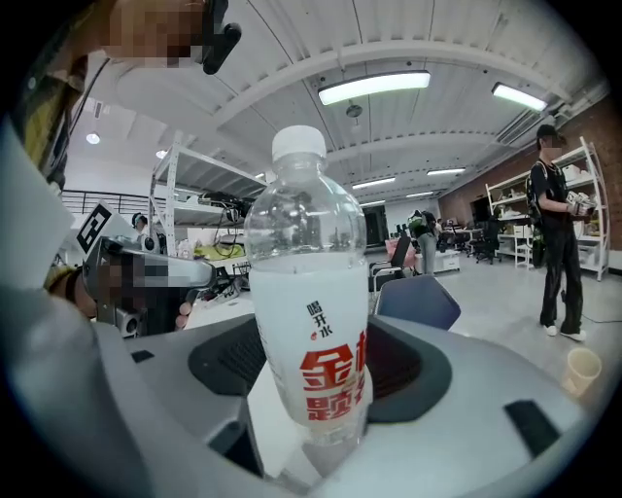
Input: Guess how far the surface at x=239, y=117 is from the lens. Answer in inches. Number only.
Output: 60
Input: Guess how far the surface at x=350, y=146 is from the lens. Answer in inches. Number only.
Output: 106
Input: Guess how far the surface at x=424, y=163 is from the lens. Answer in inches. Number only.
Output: 131
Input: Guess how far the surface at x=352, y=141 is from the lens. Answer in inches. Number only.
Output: 99
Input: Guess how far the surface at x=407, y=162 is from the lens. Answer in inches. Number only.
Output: 132
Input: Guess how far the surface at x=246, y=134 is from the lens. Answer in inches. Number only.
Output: 76
